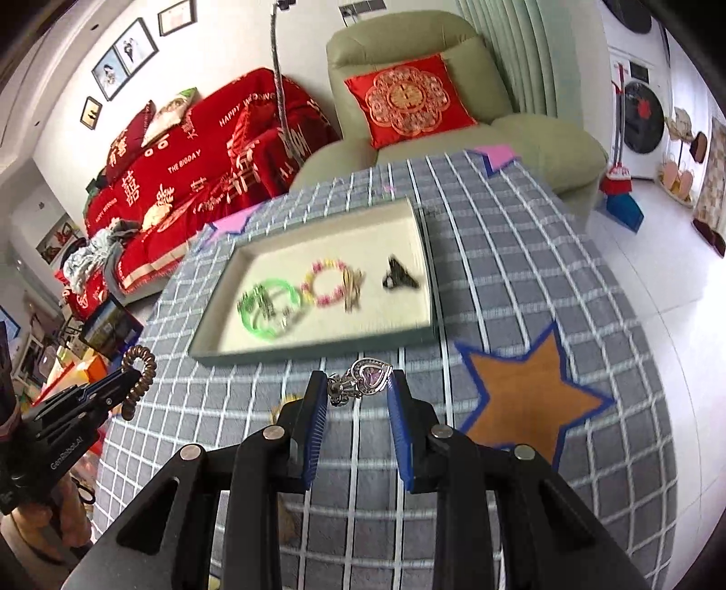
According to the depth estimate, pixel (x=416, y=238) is 34 cm from the camera.
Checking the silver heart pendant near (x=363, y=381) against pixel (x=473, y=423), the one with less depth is the silver heart pendant near (x=363, y=381).
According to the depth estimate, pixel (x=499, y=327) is 23 cm from the camera.
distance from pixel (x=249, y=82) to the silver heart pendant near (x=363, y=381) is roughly 174 cm
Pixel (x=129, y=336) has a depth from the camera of 61 cm.
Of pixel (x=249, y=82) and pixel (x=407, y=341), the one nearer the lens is pixel (x=407, y=341).
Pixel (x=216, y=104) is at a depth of 115 cm.
